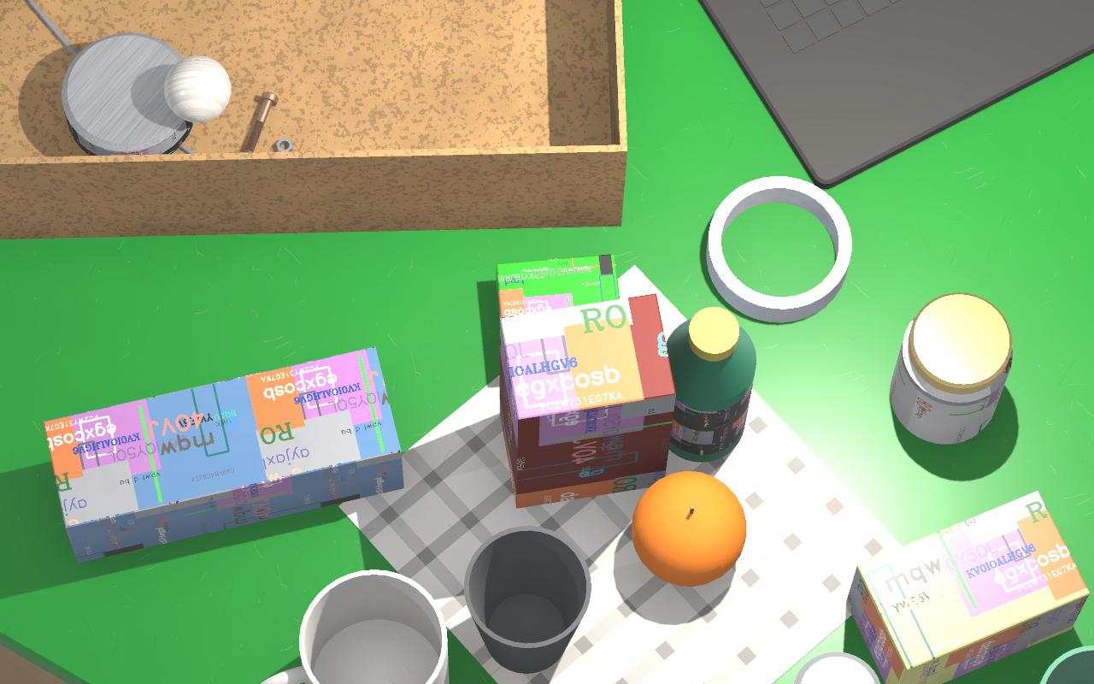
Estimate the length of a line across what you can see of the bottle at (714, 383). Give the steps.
True span ≈ 4.7 cm
Edge pixels: (674, 385), (752, 383)
Apparent span = √((752 - 674)² + (385 - 383)²) = 78 px
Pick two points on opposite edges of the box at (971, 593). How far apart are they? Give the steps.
True span ≈ 13.8 cm
Edge pixels: (864, 639), (1068, 553)
Apparent span = √((1068 - 864)² + (639 - 553)²) = 221 px
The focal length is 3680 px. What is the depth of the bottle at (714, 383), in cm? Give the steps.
Depth = focal length · true span / apparent span = 3680 · 4.7 / 78 = 221.7 cm
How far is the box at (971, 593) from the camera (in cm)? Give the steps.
Depth = focal length · true span / apparent span = 3680 · 13.8 / 221 = 229.8 cm
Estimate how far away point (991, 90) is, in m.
2.416
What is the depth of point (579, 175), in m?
2.312
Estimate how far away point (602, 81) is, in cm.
242.4
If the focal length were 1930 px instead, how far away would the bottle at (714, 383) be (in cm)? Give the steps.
Depth = focal length · true span / apparent span = 1930 · 4.7 / 78 = 116.3 cm
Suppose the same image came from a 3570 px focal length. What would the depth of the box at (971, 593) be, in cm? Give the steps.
Depth = focal length · true span / apparent span = 3570 · 13.8 / 221 = 222.9 cm
